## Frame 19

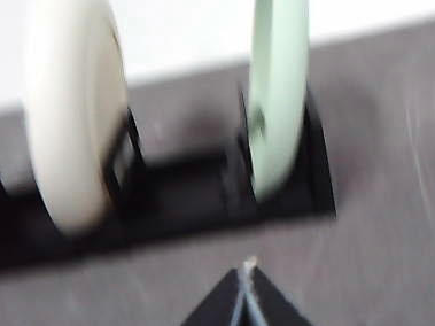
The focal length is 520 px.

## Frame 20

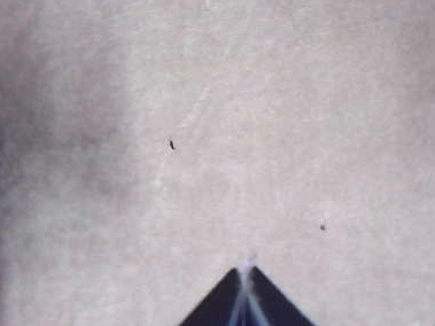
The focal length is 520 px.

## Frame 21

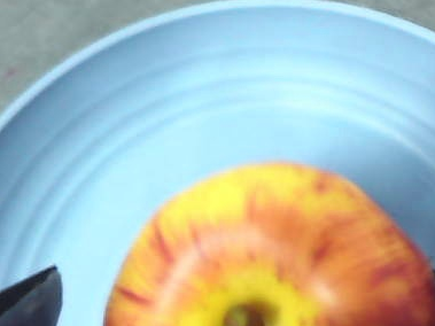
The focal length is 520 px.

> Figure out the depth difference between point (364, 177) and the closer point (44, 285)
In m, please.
0.039 m
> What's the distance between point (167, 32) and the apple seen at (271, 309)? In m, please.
0.097 m
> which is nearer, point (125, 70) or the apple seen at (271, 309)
the apple seen at (271, 309)
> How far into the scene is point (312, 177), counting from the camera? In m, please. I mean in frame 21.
0.102 m
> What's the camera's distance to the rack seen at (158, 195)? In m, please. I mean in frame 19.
0.479 m
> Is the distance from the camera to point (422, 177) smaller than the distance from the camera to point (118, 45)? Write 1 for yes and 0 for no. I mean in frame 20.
1
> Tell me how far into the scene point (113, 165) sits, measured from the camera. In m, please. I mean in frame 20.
0.325 m
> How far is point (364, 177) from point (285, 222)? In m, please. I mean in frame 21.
0.069 m
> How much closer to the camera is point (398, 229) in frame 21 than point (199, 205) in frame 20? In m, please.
0.207 m
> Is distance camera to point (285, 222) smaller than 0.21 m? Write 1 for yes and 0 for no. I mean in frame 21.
1
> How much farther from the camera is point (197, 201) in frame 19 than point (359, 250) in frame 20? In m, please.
0.173 m
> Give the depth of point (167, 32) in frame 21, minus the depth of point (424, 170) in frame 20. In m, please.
-0.118 m
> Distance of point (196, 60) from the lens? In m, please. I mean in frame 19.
0.773 m
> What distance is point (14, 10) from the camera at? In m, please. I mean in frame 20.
0.352 m
